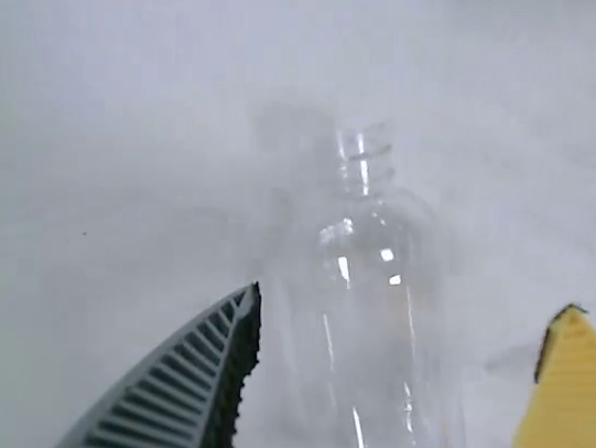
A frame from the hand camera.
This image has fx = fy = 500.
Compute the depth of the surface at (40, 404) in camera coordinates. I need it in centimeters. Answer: 17.4 cm, roughly.
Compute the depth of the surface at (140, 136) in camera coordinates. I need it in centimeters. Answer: 14.8 cm, roughly.
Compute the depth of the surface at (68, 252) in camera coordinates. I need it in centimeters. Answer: 15.9 cm, roughly.
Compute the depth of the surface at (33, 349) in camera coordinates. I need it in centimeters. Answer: 16.9 cm, roughly.
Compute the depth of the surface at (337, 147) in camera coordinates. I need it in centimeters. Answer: 14.3 cm, roughly.
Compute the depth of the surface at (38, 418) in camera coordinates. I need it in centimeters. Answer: 17.5 cm, roughly.
